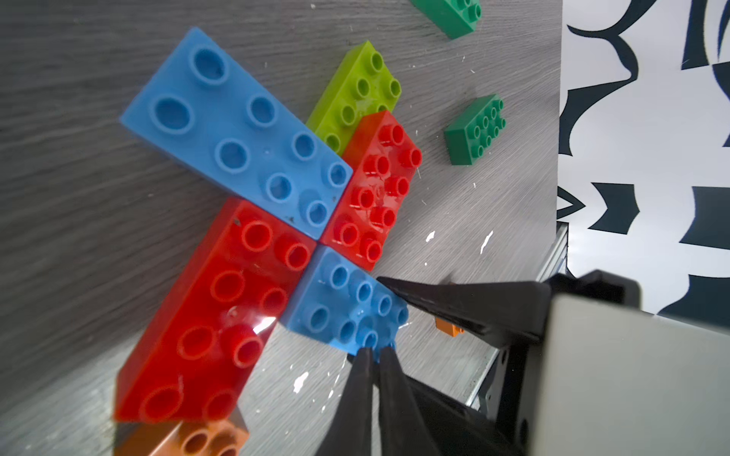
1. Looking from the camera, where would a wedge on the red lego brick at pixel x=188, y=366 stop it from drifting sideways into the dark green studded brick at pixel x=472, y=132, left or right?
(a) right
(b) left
a
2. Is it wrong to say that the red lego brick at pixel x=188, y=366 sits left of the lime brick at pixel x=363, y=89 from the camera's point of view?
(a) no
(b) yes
a
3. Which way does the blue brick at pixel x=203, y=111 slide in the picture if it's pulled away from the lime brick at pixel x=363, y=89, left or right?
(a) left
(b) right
a
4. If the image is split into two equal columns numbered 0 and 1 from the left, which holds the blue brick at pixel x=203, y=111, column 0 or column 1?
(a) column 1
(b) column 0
b
